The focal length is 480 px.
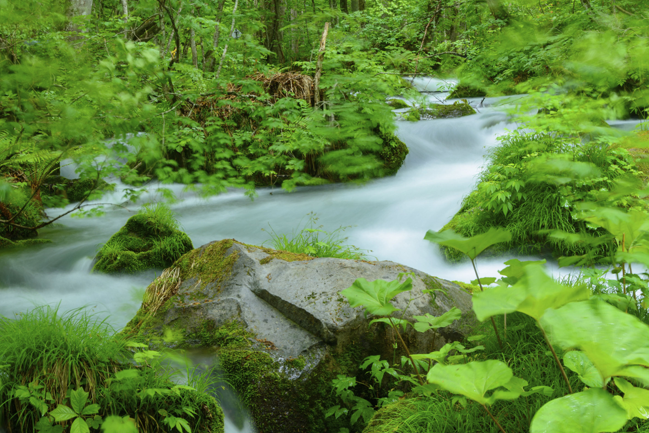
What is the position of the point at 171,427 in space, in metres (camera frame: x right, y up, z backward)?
(-0.69, -0.94, -2.17)

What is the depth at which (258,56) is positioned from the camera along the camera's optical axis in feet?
23.1

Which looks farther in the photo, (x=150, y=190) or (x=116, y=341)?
(x=150, y=190)

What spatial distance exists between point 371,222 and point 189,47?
17.2ft

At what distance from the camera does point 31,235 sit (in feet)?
18.4

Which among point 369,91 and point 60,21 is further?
point 60,21

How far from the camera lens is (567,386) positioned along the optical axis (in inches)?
61.1

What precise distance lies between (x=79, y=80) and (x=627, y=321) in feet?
11.0

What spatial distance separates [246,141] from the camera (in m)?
5.52

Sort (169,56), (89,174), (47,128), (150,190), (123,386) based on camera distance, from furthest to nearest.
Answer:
(150,190)
(169,56)
(89,174)
(47,128)
(123,386)

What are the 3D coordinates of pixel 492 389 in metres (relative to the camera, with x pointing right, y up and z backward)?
(0.58, -0.60, -1.68)

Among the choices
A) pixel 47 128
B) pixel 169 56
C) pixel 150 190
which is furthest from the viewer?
pixel 150 190

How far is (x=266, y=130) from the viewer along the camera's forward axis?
14.1ft

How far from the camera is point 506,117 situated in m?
7.69

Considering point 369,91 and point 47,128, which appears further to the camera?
point 47,128

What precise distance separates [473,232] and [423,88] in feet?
7.51

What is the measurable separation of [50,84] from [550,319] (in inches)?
122

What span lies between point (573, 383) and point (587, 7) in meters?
1.84

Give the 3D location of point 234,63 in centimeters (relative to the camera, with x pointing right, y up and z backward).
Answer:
(-110, 185, -583)

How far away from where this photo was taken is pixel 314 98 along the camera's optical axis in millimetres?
5868

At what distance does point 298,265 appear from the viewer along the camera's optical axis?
3.38 m

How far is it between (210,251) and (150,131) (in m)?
1.30

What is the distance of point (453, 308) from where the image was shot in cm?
217
